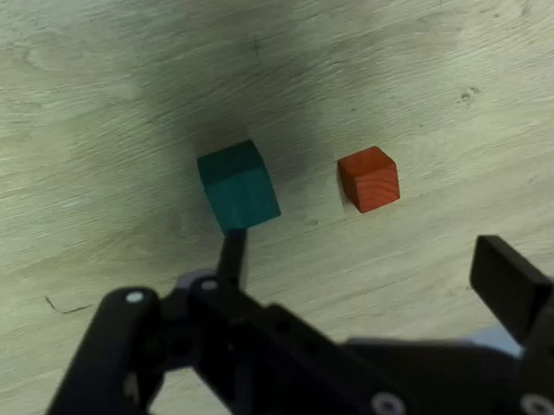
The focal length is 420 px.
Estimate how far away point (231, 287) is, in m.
0.11
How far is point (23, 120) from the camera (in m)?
0.30
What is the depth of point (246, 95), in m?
0.33
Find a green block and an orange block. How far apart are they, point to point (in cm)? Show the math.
Green block: at (244, 192), depth ≈ 31.7 cm
Orange block: at (374, 181), depth ≈ 36.3 cm
Gap in the image plane ≈ 10.9 cm
Depth gap = 36.3 − 31.7 = 4.6 cm
Distance = √(gap in the image plane² + depth gap²) = √(10.9² + 4.6²) = 11.8 cm
